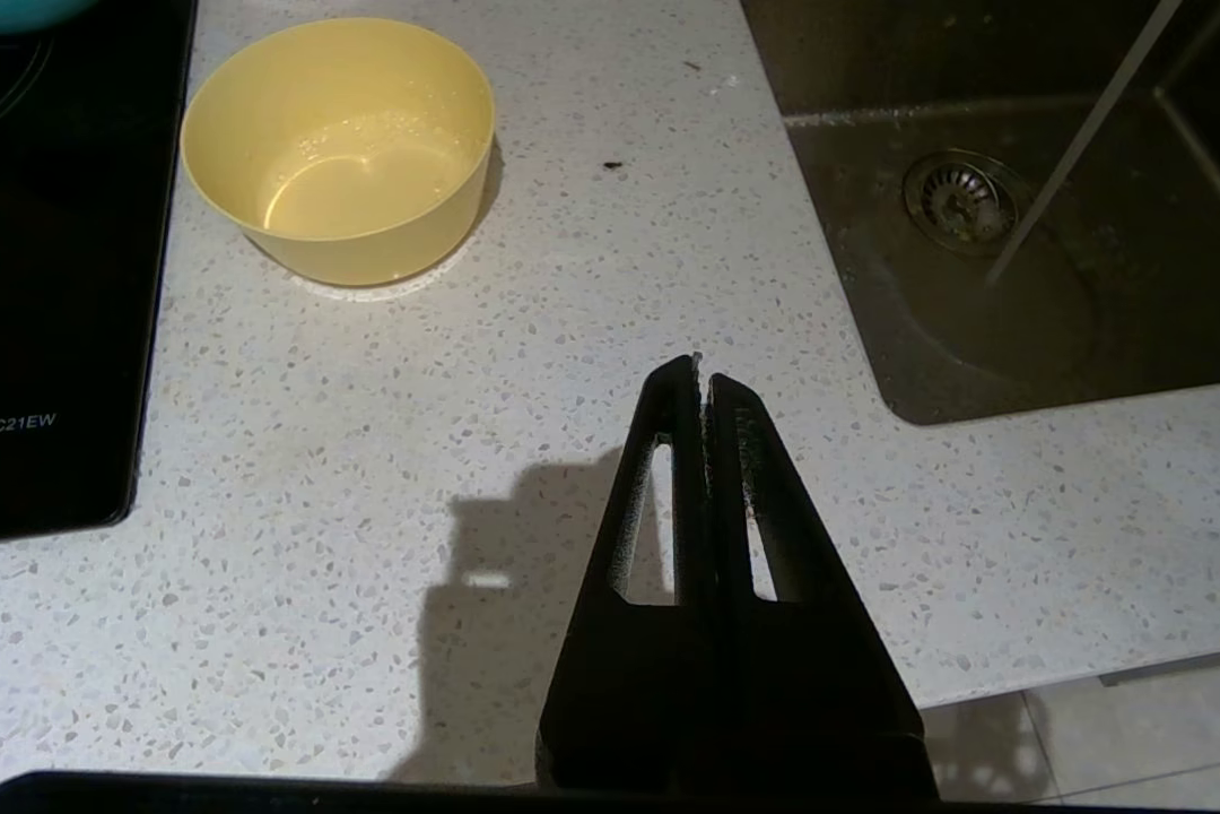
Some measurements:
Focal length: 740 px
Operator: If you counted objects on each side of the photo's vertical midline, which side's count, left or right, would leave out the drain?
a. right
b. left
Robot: b.
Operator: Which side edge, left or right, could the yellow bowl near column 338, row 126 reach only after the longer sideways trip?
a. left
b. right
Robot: b.
